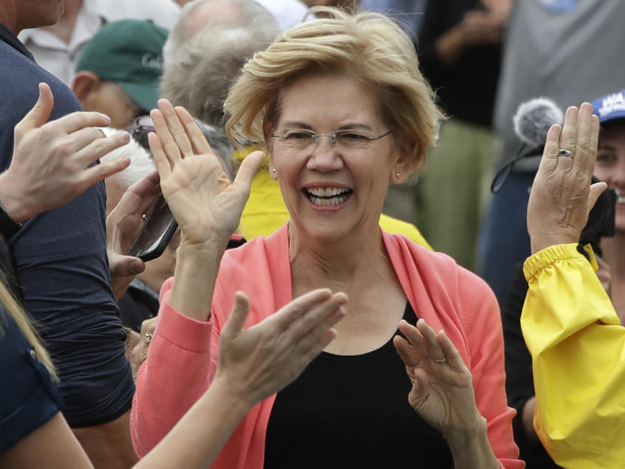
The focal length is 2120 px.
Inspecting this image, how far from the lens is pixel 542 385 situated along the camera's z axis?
5.45 m

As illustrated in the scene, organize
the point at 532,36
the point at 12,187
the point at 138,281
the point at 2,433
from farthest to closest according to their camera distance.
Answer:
1. the point at 532,36
2. the point at 138,281
3. the point at 12,187
4. the point at 2,433

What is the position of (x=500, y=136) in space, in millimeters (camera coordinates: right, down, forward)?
(1081, -564, 12213)

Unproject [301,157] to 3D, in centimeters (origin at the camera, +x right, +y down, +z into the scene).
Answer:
(-3, -20, 566)

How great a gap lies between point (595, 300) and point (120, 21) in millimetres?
4634

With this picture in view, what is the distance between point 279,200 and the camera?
7.33 meters

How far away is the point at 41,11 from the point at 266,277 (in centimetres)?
95

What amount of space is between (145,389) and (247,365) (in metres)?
0.70

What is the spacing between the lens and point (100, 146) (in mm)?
4745

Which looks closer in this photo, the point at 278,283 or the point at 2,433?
the point at 2,433

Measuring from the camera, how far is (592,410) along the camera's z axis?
534 centimetres

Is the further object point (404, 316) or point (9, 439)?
point (404, 316)

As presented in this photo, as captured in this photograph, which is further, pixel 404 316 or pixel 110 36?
pixel 110 36

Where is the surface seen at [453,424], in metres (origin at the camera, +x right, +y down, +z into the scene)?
(0.34, 0.46, 5.13)

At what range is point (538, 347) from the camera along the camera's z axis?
17.7 feet

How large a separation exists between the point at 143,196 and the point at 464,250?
8.13 metres

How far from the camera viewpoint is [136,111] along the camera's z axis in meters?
9.03

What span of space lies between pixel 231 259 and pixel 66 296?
52 cm

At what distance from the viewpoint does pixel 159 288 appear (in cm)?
707

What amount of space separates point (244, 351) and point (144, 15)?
7.07m

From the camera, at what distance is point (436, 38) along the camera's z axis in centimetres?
1391

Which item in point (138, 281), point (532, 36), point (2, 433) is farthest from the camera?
point (532, 36)

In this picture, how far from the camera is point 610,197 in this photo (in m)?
6.80
